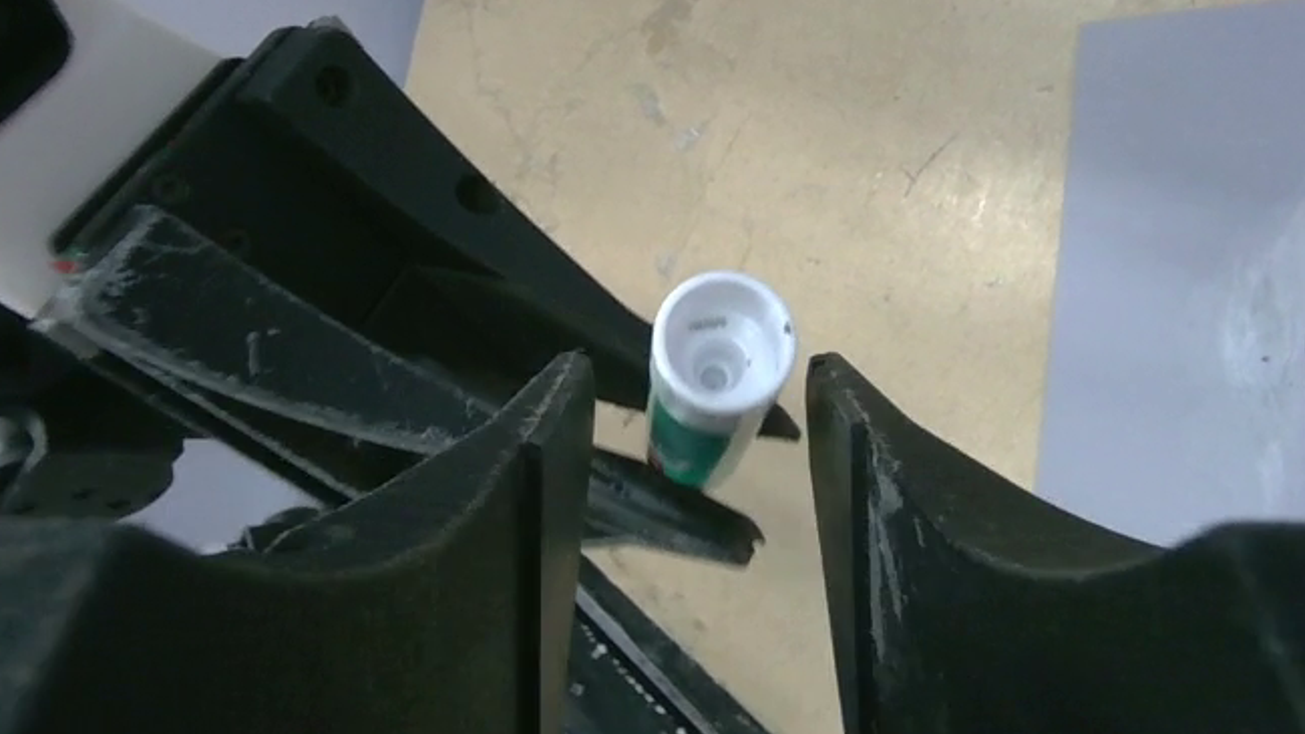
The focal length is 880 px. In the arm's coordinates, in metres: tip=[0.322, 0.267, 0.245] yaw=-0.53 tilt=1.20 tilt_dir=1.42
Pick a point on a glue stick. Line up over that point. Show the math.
Glue stick: at (720, 326)
Going straight down, the gripper lands at: (699, 432)
Gap right in the picture ≈ 0.024 m
Gap up in the picture ≈ 0.013 m
Picture right, in the arm's axes = (cos(yaw), sin(yaw)) = (cos(-0.53), sin(-0.53)) = (0.863, -0.506)
Picture up, in the arm's axes = (-sin(yaw), cos(yaw)) = (0.506, 0.863)
Move = gap right × picture right + gap up × picture up = 0.024 × (0.863, -0.506) + 0.013 × (0.506, 0.863) = (0.027, -0.001) m
Goal = tip + move = (0.322, 0.267) + (0.027, -0.001) = (0.349, 0.266) m
Distance to move = √(0.027² + (-0.001)²) = 0.027 m
Lined up already (within 0.02 m)? 0.027 ≥ 0.02, so no
